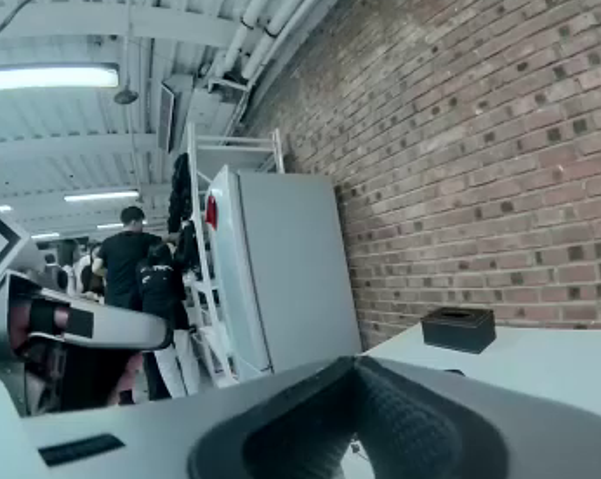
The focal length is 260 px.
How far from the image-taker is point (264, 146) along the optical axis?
1.953 meters

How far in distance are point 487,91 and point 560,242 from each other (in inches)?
21.10

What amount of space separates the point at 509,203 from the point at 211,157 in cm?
168.6

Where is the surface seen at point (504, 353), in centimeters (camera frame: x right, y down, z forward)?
(53.2, 31.6, 53.7)

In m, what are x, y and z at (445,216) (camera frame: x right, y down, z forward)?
(0.526, -0.086, 0.856)

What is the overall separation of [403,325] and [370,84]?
1148mm

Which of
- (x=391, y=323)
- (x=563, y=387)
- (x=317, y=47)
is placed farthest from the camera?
(x=317, y=47)

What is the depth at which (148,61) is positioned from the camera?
6.363 feet

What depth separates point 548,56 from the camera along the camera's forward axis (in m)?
0.445

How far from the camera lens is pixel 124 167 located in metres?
3.835

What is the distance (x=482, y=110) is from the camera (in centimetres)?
67.1

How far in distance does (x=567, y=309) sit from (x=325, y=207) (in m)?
1.075

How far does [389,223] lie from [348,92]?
724mm

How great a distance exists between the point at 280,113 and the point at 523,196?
1775 millimetres

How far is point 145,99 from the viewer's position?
8.105 feet

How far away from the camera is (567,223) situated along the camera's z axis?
49.5 centimetres

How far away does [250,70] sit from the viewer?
5.768ft

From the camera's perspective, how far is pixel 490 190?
0.693 metres

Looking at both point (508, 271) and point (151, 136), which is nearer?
point (508, 271)

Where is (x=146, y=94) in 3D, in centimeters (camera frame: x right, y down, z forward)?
(-164.4, -146.3, 239.9)

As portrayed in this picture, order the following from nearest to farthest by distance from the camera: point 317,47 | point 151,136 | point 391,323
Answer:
1. point 391,323
2. point 317,47
3. point 151,136

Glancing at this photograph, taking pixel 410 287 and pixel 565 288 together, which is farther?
pixel 410 287

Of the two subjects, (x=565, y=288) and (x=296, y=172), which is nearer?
(x=565, y=288)
